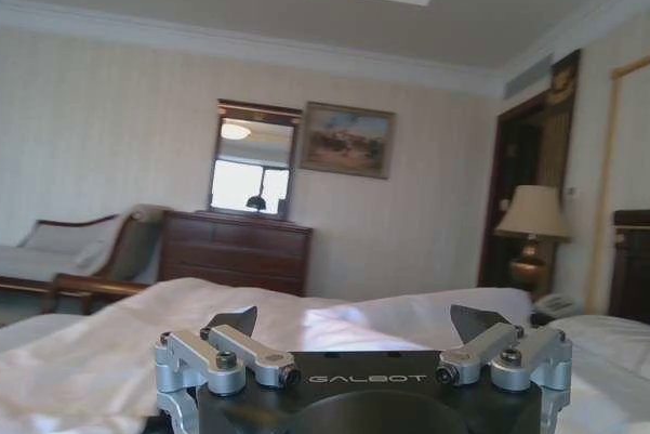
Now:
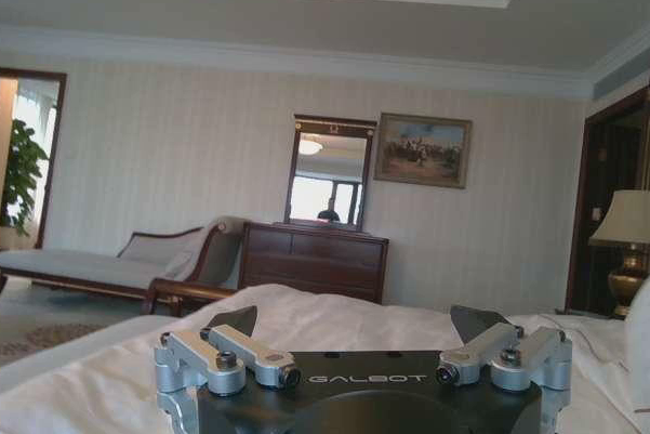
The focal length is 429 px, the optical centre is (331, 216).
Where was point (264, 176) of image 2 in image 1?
[185, 163]
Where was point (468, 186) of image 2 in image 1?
[390, 177]
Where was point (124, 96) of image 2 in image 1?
[25, 70]
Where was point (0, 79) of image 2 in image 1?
out of view
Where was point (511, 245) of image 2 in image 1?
[428, 233]
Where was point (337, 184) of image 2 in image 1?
[265, 170]
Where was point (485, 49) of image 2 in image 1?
[407, 44]
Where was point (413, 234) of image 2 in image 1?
[337, 223]
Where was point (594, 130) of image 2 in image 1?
[504, 127]
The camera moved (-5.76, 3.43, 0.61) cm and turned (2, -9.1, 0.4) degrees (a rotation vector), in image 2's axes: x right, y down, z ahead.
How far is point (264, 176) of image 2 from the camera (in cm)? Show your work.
In image 1: (185, 163)
Lens distortion: small
Without the rotation = (185, 163) rotated by (-2, 9.1, -0.4) degrees = (258, 181)
Disparity in x = 258 - 264 = -6 px, too small to triangulate
Depth by eye ≈ 383.0 cm
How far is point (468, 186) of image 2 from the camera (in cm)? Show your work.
In image 1: (390, 177)
Lens distortion: small
Without the rotation = (390, 177) rotated by (-2, 9.1, -0.4) degrees = (461, 190)
Disparity in x = 461 - 468 = -7 px, too small to triangulate
Depth by eye ≈ 366.7 cm
